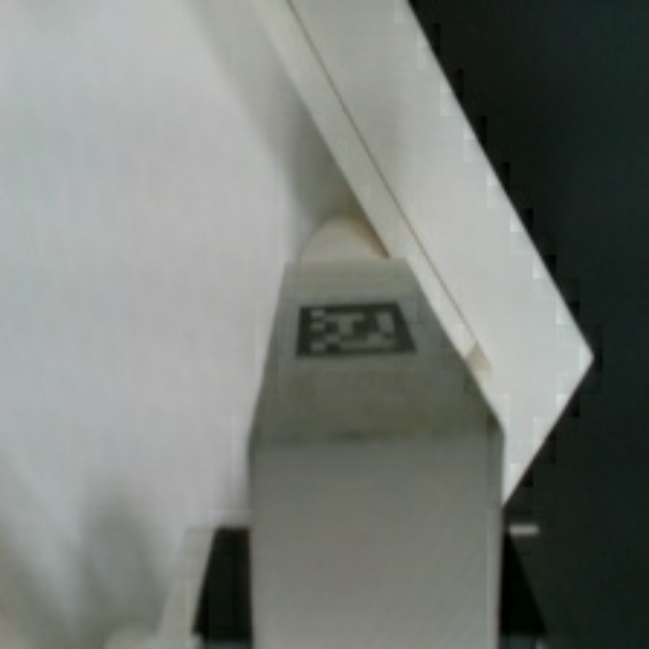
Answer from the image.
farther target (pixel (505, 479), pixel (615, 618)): pixel (615, 618)
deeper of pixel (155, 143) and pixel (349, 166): pixel (155, 143)
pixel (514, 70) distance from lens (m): 0.143
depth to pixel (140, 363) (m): 0.157
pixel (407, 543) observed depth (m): 0.060
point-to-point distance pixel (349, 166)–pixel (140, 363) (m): 0.084
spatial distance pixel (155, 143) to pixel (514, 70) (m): 0.113
